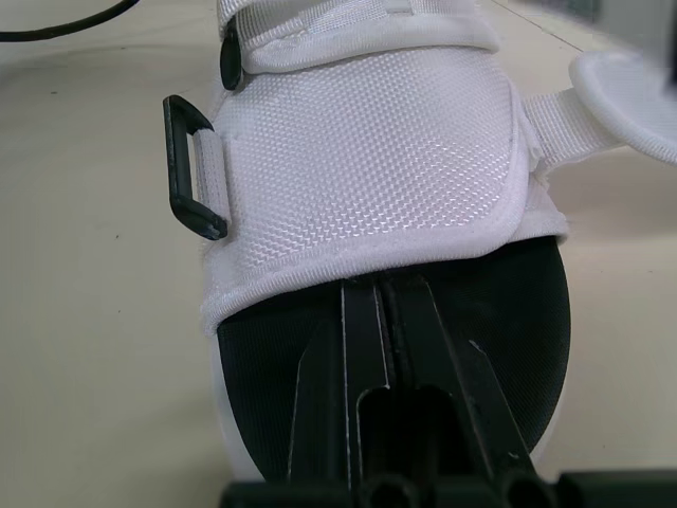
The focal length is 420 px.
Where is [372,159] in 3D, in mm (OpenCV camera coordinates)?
(7, -22, 93)

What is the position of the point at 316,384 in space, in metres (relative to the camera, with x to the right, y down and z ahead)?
(-0.004, 0.020, 0.064)

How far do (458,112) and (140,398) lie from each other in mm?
105

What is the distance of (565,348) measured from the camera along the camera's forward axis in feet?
0.33

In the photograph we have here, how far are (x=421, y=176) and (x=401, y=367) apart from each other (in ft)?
0.14

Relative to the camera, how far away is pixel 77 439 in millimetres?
94

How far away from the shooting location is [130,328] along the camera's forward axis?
0.369 ft

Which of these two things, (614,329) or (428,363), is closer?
(428,363)

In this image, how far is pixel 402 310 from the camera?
2.98 inches

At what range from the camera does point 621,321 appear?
11.4 cm

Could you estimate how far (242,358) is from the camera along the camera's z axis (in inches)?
3.72

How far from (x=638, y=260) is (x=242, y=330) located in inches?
4.85

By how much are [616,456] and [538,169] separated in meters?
0.07

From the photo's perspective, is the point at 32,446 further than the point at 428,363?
Yes

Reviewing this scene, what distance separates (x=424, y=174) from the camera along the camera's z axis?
0.09 meters

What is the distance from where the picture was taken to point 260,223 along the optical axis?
0.10 meters

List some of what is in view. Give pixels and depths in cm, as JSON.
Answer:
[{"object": "strap", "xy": [371, 159], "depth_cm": 9.3}]

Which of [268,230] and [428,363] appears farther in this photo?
[268,230]
